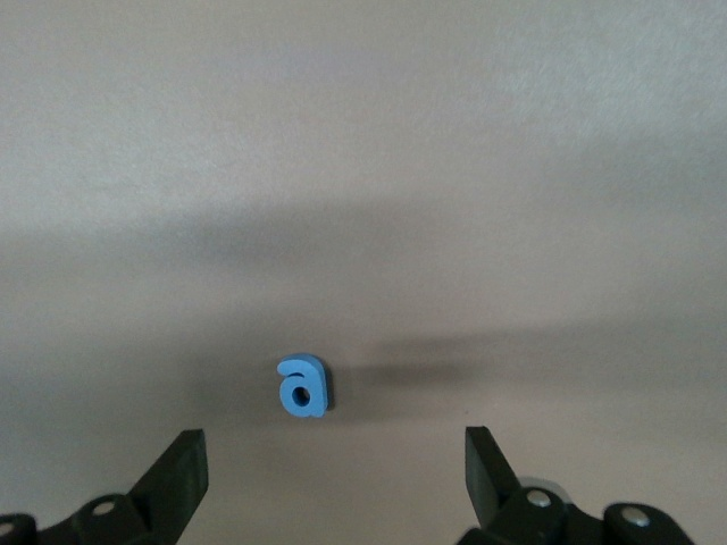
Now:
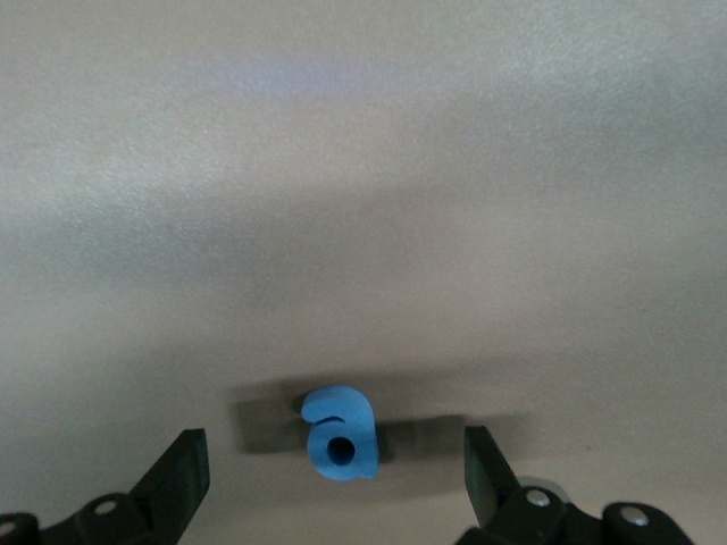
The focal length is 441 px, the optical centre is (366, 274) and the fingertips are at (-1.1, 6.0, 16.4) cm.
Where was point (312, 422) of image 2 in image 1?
[284, 375]
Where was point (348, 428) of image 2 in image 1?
[306, 381]
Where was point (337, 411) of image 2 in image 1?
[301, 369]
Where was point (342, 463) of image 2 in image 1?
[302, 405]
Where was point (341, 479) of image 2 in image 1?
[300, 415]
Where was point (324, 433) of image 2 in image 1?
[290, 383]
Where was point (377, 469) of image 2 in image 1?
[324, 410]
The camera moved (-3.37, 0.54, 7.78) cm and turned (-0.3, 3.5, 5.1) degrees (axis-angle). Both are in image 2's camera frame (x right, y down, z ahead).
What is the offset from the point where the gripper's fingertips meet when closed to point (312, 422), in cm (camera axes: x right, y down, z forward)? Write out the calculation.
Match in image 1: (284, 375)
Lens distortion: small
With the camera's turn undone = (284, 375) rotated by (0.3, -3.5, -5.1) degrees = (265, 382)
Disparity in x = 265 - 312 = -47 px
Pixels from centre = 265 - 366 = -101 px
Depth = (focal length * move right - pixels from centre * move ahead) / disparity = (441 * (-3.37) - (-101) * 7.78) / (-47) = (-1486.17 - (-785.78)) / (-47) = -700.39 / (-47) = 14.9 cm
Right of the camera = (x - centre x) * depth / focal length = (312 - 366) * 14.9 / 441 = -1.8 cm
Down from the camera = (y - centre y) * depth / focal length = (422 - 274) * 14.9 / 441 = 5.0 cm
From the fingertips = (right, down, depth) - fingertips = (-1.8, 5.0, 14.9) - (-1.1, 6.0, 16.4) = (-0.7, -1.0, -1.5) cm
Between the fingers? maybe
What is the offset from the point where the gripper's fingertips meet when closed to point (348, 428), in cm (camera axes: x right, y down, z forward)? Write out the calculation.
Match in image 1: (306, 381)
Lens distortion: small
With the camera's turn undone = (306, 381) rotated by (0.3, -3.5, -5.1) degrees = (288, 386)
Disparity in x = 288 - 348 = -60 px
Pixels from centre = 288 - 366 = -78 px
Depth = (focal length * move right - pixels from centre * move ahead) / disparity = (441 * (-3.37) - (-78) * 7.78) / (-60) = (-1486.17 - (-606.84)) / (-60) = -879.33 / (-60) = 14.7 cm
Right of the camera = (x - centre x) * depth / focal length = (348 - 366) * 14.7 / 441 = -0.6 cm
Down from the camera = (y - centre y) * depth / focal length = (428 - 274) * 14.7 / 441 = 5.1 cm
From the fingertips = (right, down, depth) - fingertips = (-0.6, 5.1, 14.7) - (-1.1, 6.0, 16.4) = (0.5, -0.9, -1.7) cm
Between the fingers? yes
